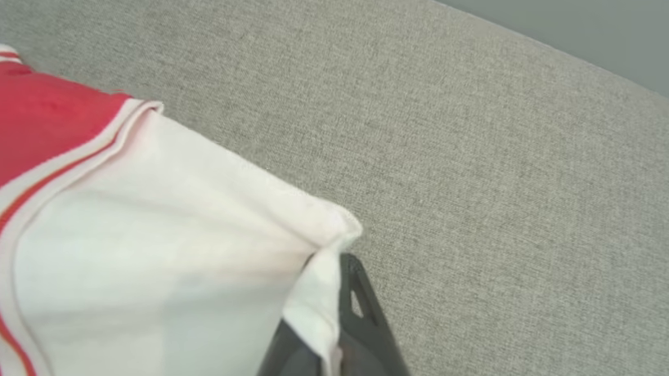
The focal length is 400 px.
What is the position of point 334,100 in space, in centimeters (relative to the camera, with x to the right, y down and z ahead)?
(0.0, -4.2, 19.6)

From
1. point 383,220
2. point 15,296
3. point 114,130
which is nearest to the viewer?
point 15,296

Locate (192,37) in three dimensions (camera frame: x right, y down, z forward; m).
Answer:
(-0.067, -0.071, 0.191)

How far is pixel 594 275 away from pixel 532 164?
62mm

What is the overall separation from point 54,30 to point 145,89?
0.050 metres

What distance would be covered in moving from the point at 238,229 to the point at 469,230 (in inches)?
4.23

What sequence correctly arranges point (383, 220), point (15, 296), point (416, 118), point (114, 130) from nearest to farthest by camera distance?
point (15, 296) → point (114, 130) → point (383, 220) → point (416, 118)

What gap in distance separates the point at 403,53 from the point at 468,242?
0.341 feet

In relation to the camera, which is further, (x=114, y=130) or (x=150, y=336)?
(x=114, y=130)

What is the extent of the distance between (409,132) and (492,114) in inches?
1.96

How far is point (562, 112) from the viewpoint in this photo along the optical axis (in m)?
0.227

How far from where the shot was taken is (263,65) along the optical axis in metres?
0.195

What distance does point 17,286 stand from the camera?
128 mm

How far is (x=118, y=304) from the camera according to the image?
0.133 meters

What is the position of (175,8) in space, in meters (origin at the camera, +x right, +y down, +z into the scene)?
(-0.077, -0.086, 0.196)

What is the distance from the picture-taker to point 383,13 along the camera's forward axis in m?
0.227

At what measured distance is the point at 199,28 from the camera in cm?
19.5

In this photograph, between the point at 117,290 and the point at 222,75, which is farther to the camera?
the point at 222,75

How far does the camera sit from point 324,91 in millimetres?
197

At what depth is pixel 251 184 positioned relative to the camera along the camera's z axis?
14.3 centimetres

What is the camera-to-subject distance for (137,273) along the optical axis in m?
0.134

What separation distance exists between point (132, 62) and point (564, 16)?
0.435m
